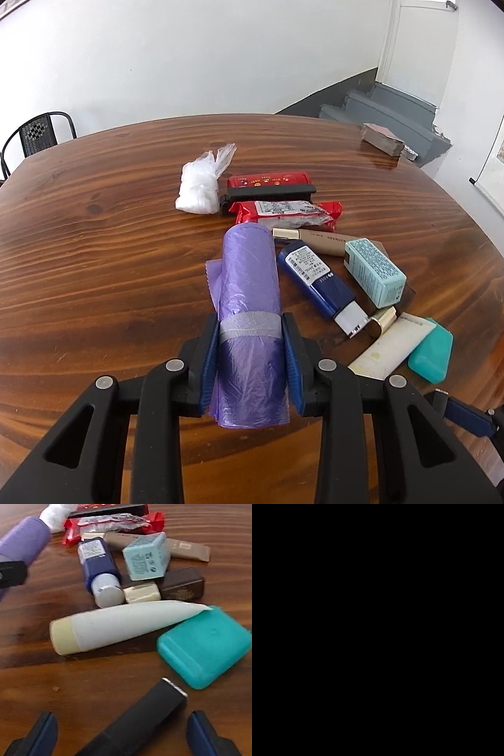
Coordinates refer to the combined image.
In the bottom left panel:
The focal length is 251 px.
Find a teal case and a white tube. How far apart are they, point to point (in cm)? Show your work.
Teal case: at (205, 647), depth ≈ 13.5 cm
White tube: at (121, 626), depth ≈ 15.2 cm
Difference across the image ≈ 4.9 cm
Depth difference = 15.2 − 13.5 = 1.7 cm
Straight-line distance = √(difference across the image² + depth difference²) = √(4.9² + 1.7²) = 5.2 cm
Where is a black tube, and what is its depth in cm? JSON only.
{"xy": [118, 743], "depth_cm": 11.0}
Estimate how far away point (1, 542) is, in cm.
16.9
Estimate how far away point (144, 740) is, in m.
0.113
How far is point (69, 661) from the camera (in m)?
0.164
